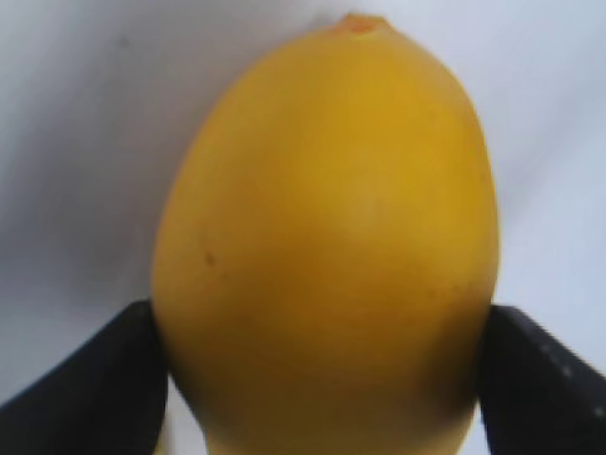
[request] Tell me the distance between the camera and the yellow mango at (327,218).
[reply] About 90 mm
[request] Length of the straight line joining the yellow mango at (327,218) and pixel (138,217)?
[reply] About 57 mm
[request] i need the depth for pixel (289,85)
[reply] About 95 mm
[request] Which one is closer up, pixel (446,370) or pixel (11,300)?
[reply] Pixel (446,370)
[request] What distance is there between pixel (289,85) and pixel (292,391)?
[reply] About 47 mm
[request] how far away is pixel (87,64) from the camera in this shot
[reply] About 113 mm
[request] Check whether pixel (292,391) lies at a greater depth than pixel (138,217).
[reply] No
